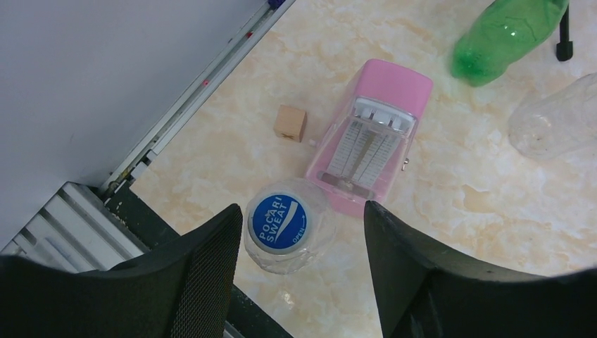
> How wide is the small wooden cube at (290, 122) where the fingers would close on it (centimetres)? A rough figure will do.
3 cm
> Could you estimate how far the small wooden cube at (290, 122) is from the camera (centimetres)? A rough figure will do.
33 cm
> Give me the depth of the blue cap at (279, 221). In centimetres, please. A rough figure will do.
14 cm
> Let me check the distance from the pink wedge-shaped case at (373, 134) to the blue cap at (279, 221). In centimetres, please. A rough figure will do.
8 cm
